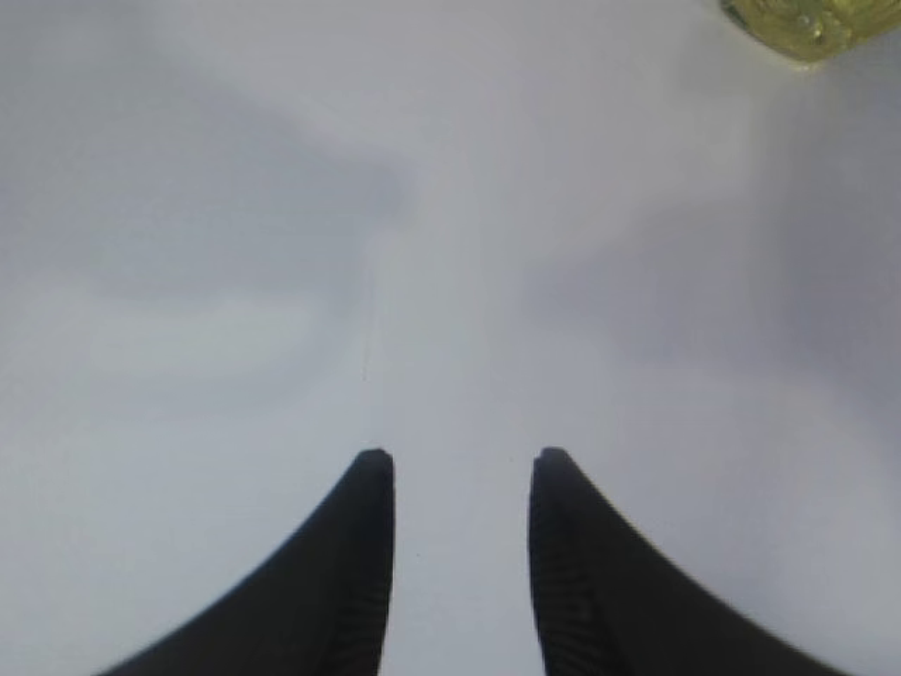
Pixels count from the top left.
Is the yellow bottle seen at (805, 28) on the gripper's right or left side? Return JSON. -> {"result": "right"}
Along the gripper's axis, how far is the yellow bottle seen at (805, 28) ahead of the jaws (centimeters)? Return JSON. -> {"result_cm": 19.5}
